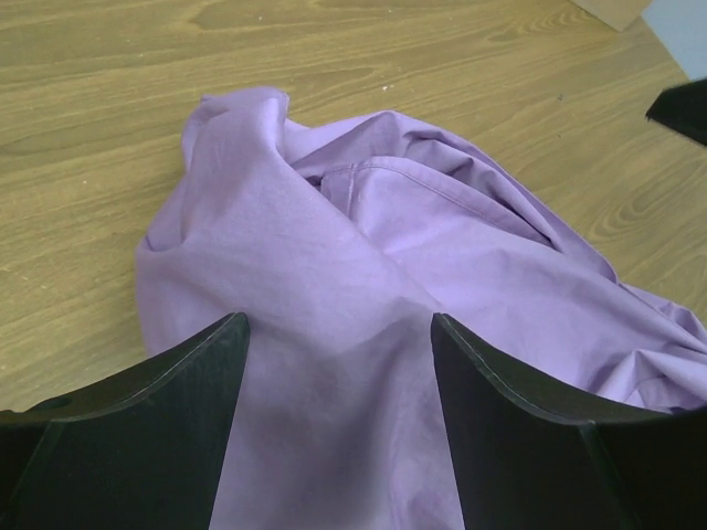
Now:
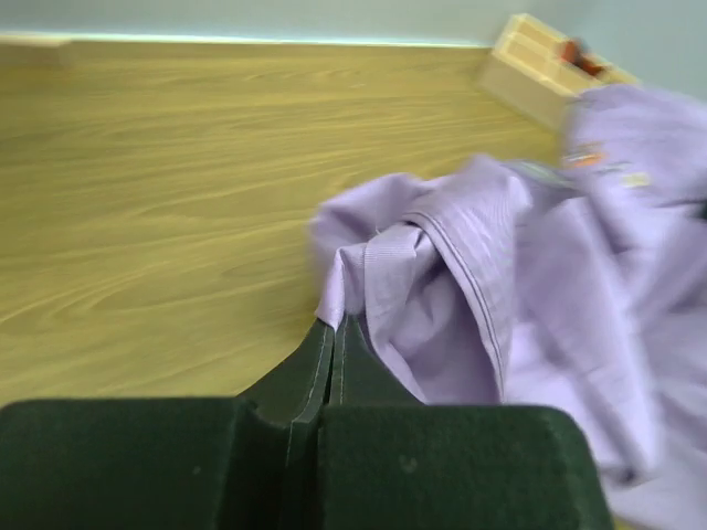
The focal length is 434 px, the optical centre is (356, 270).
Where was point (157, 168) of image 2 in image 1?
out of view
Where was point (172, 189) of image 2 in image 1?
out of view
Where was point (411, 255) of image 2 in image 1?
moved
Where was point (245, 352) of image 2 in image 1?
[38, 264]
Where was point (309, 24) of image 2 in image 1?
out of view
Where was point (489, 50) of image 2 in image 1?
out of view
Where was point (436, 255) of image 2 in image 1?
moved
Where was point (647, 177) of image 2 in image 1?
out of view
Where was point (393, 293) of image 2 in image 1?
moved
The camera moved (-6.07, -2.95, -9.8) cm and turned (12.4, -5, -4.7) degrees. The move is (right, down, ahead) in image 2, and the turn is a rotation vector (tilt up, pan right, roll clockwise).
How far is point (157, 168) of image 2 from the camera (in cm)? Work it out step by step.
Match in image 1: out of view, so can't triangulate
Estimated depth ≈ 38.9 cm
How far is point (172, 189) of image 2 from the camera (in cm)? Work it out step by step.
Match in image 1: out of view, so can't triangulate
Estimated depth ≈ 38.2 cm
